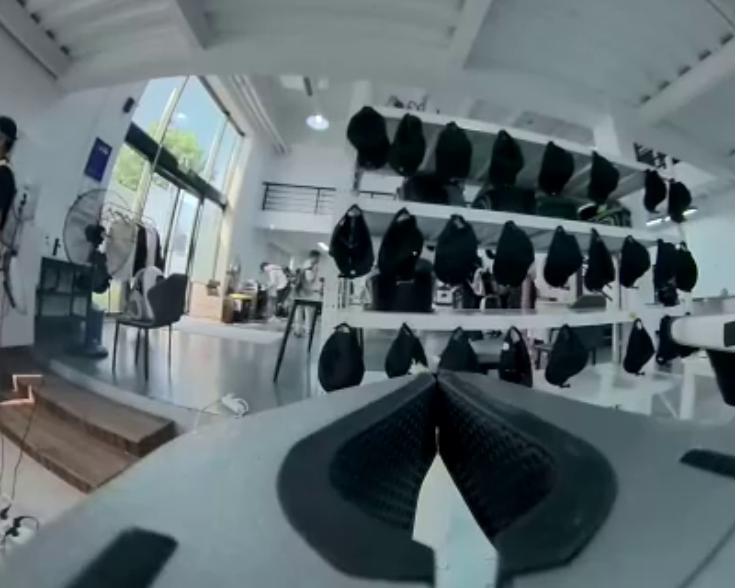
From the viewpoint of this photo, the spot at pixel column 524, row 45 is 125 cm away.
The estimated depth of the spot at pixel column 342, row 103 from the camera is 486 cm.
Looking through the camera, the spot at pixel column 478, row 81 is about 149 cm away.
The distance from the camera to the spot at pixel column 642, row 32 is 74 cm.
